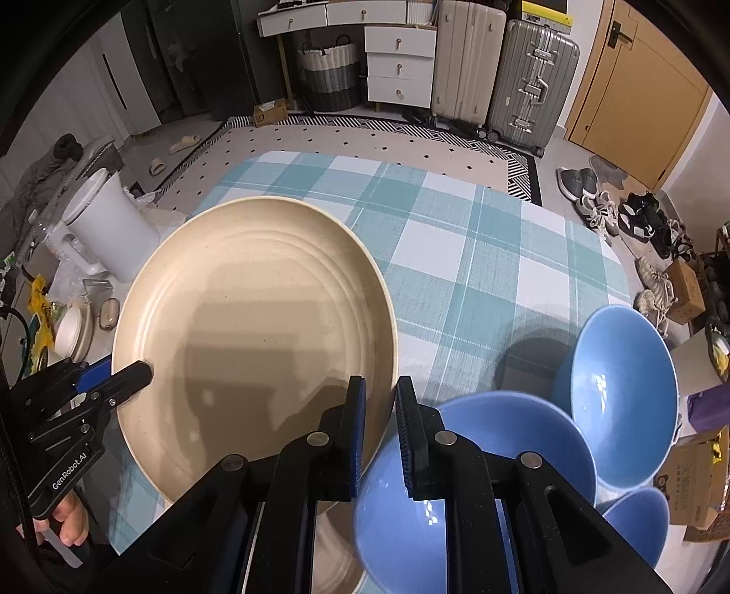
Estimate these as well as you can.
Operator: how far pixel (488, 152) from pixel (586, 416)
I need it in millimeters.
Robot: 1491
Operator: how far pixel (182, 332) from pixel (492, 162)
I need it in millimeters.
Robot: 1544
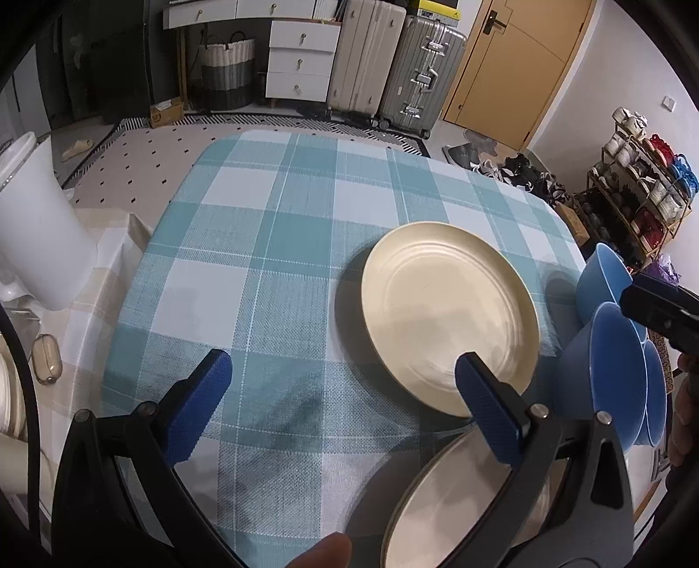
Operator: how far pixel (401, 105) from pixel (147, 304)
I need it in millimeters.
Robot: 1855
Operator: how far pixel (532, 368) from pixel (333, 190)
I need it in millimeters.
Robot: 346
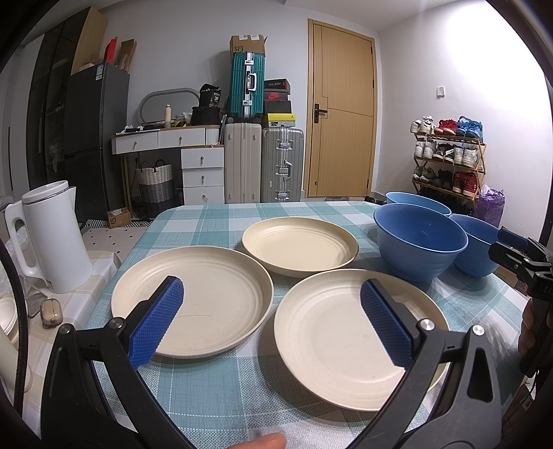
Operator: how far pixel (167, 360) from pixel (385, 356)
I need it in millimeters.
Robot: 248
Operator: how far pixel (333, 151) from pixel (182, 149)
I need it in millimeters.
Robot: 1927
